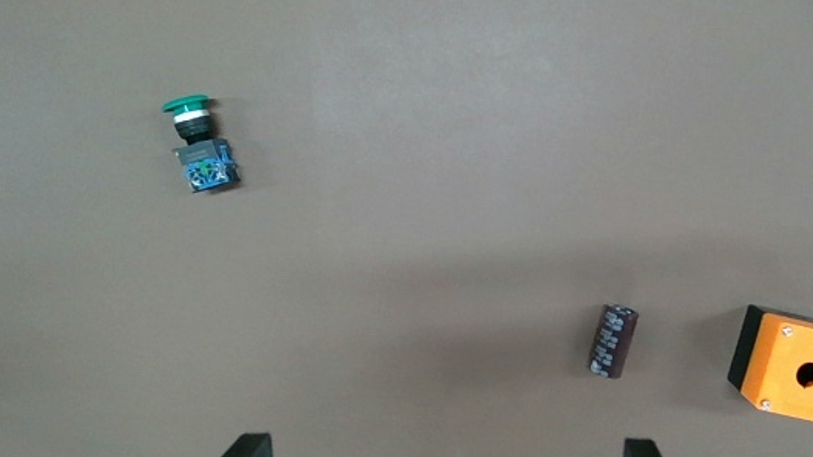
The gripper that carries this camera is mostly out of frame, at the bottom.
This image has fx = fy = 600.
I need to point straight at the green cap. How much left/right, how much up/down? Tell me briefly. Answer: It needs 0.238 m left and 0.131 m up.
find the forward offset of the green cap from the fingertips along the gripper's pointing direction
Tell me briefly. Answer: Something like 0.354 m.
